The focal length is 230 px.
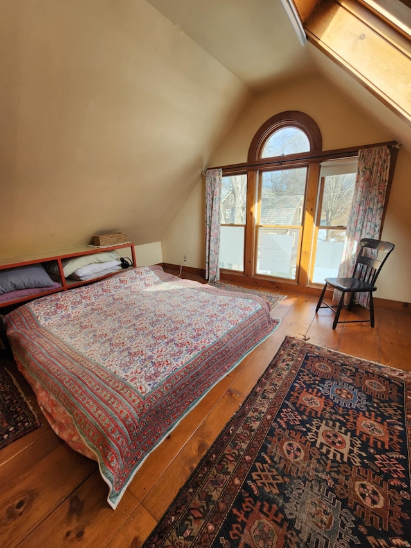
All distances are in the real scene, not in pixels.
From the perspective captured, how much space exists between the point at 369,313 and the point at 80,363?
3057mm

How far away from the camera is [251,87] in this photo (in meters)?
2.92

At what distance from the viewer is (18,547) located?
0.86m

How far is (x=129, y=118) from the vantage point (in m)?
2.18

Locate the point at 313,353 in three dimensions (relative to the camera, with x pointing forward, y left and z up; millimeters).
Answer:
(2010, -948, -697)

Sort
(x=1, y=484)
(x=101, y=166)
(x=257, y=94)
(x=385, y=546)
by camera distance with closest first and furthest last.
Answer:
(x=385, y=546)
(x=1, y=484)
(x=101, y=166)
(x=257, y=94)

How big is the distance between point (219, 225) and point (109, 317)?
239 cm

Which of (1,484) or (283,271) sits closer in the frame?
(1,484)

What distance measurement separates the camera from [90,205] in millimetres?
2768

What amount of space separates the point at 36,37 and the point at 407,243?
12.0 ft

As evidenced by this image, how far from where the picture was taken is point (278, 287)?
358 cm

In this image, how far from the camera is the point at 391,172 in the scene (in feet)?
8.28

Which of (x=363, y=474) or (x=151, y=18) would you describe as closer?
(x=363, y=474)

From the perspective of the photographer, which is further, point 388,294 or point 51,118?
point 388,294

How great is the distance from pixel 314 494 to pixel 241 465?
330 mm

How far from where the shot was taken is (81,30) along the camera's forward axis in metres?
1.48

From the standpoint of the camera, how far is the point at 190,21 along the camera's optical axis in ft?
5.80

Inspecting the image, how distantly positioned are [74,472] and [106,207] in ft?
8.77

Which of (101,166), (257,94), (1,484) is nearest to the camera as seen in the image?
(1,484)

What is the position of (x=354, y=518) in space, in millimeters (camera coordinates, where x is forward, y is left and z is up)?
(949, -615, -1009)

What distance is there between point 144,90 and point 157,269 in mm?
1935

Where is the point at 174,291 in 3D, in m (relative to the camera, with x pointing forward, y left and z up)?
(2.56, 0.34, -0.19)

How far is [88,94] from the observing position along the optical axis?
5.87 feet
